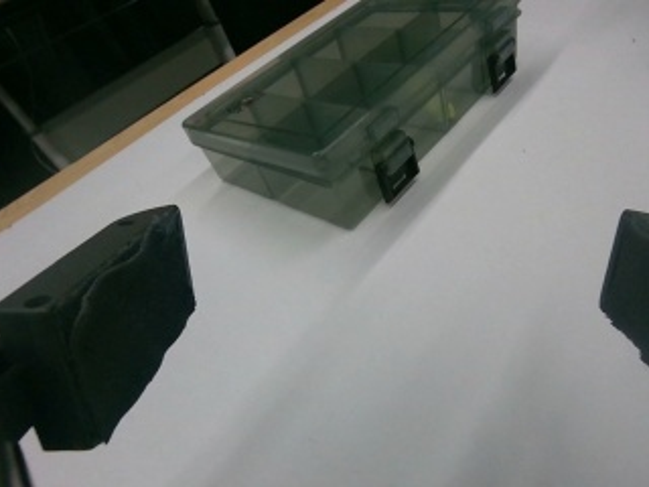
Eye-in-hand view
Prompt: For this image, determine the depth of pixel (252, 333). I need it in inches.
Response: 8.1 inches

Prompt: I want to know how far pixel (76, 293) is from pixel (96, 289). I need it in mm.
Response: 3 millimetres

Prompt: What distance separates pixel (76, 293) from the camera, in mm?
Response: 67 millimetres

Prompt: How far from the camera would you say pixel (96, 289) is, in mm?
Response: 70 millimetres

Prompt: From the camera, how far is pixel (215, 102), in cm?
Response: 29.1 centimetres

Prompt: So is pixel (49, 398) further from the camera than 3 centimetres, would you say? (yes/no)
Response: Yes

